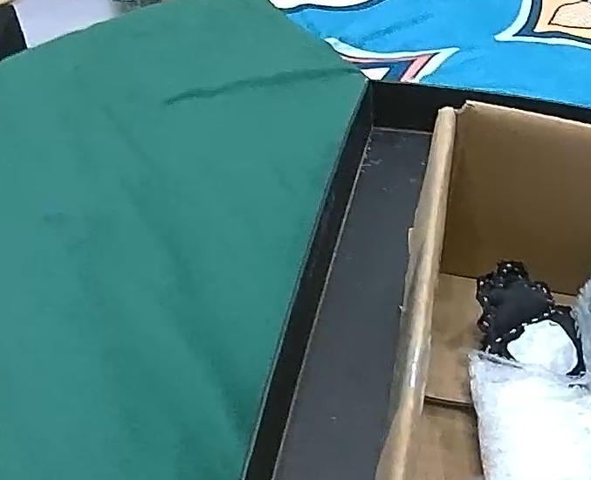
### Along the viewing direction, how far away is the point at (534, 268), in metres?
about 0.277 metres

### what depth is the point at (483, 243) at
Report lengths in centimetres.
about 27.6 centimetres

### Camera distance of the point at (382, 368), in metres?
about 0.274 metres

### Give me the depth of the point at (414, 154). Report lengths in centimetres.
about 37.0 centimetres

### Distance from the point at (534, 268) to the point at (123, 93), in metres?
about 0.313 metres

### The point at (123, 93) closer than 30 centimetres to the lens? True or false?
false

